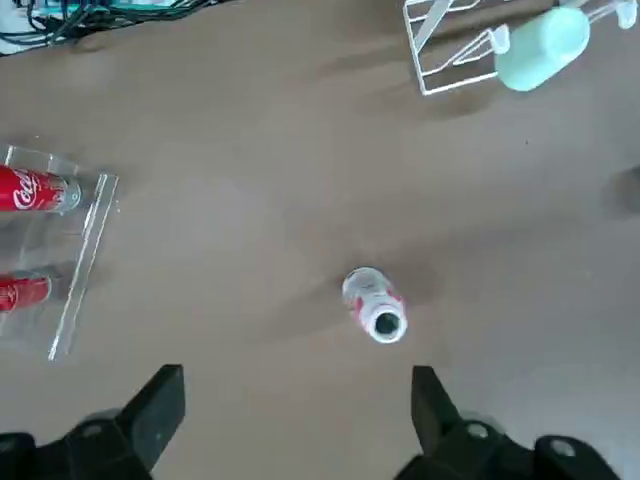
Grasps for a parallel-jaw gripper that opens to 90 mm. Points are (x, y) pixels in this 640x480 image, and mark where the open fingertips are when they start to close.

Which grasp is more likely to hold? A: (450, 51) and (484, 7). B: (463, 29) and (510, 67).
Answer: B

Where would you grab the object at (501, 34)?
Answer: [[467, 68], [507, 22]]

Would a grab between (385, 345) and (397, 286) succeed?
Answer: Yes

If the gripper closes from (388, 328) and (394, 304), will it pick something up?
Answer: No

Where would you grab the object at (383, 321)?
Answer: [[353, 326], [405, 293]]

